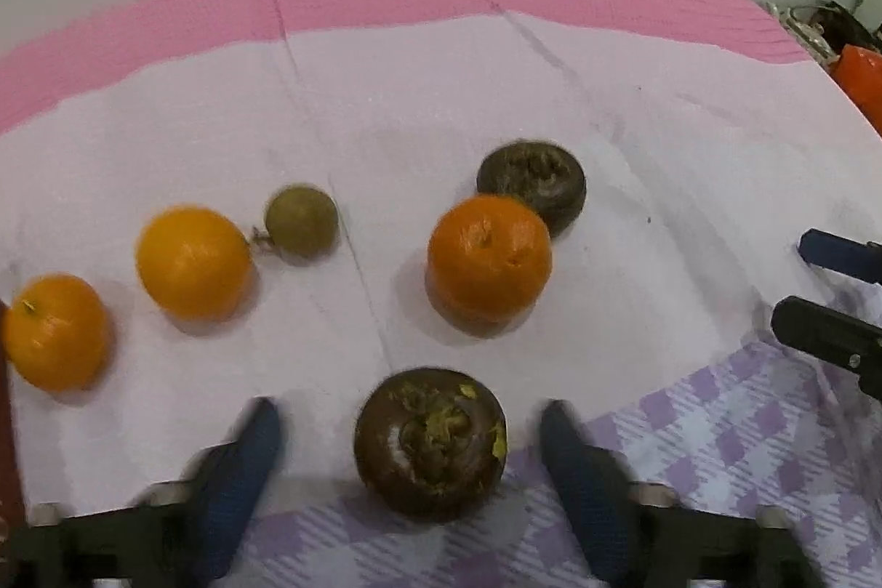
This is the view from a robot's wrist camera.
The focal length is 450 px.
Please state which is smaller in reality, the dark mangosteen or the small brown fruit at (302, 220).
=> the small brown fruit
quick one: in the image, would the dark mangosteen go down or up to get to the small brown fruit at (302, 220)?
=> up
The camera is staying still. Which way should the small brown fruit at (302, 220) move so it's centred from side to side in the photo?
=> right
